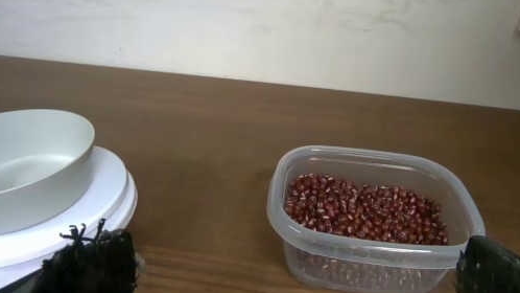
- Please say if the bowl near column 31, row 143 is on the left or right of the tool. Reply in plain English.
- I'd say left.
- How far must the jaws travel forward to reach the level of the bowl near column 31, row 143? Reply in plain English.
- Roughly 199 mm ahead of the tips.
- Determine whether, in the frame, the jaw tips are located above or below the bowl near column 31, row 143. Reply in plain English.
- In the frame, the jaw tips are below the bowl near column 31, row 143.
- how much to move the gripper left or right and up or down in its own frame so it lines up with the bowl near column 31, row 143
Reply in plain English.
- Move the gripper 249 mm left and 71 mm down.
